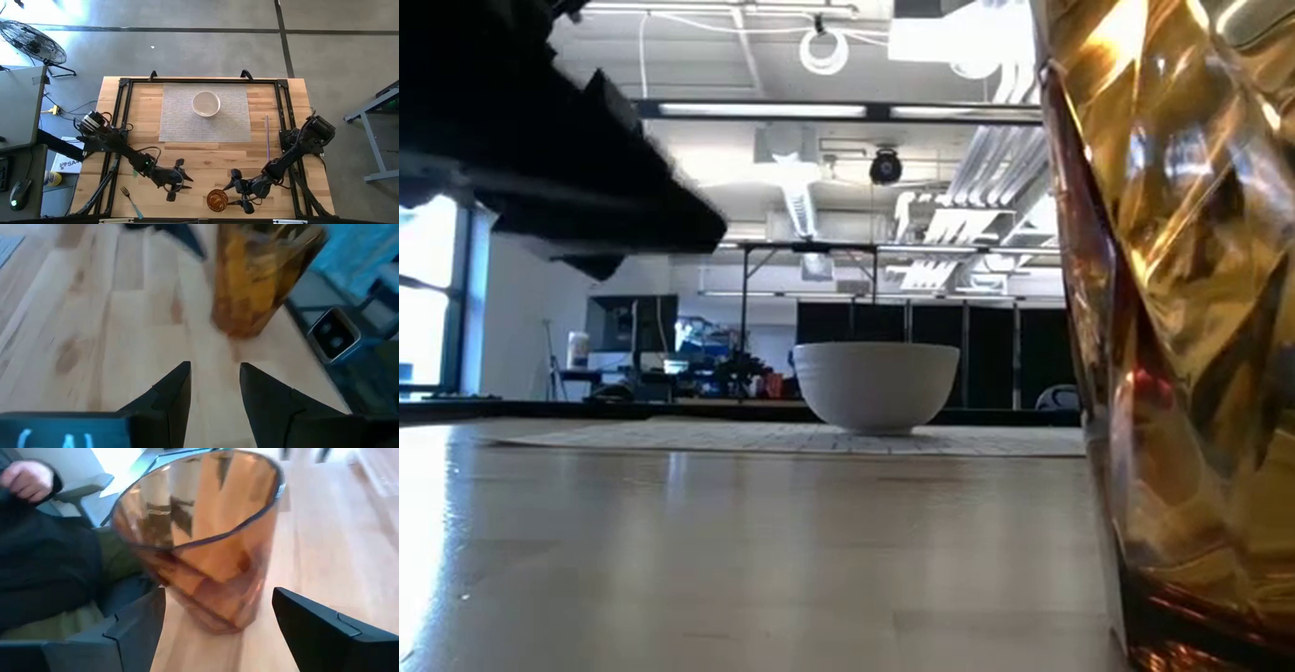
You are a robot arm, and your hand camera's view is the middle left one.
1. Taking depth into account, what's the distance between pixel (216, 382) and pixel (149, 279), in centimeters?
Around 17.6 cm.
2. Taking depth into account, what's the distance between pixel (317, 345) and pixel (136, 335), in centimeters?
Around 19.6 cm.
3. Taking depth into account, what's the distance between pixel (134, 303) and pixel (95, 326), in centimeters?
Around 5.3 cm.
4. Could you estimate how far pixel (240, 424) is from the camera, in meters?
Estimated at 0.170 m.
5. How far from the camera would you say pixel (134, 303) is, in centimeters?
Maybe 24.7 cm.
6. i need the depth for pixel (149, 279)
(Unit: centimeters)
Around 28.2 cm.
